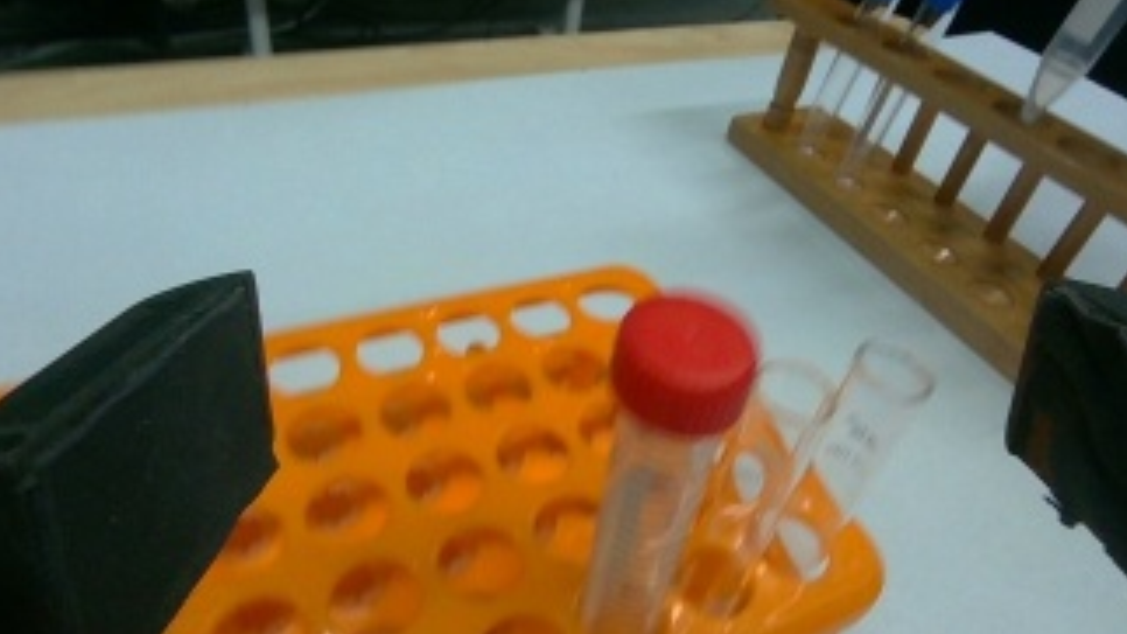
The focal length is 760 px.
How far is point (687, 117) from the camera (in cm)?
44.7
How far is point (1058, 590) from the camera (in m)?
0.230
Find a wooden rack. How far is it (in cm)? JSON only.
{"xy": [946, 250], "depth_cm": 34.4}
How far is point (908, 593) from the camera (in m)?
0.223
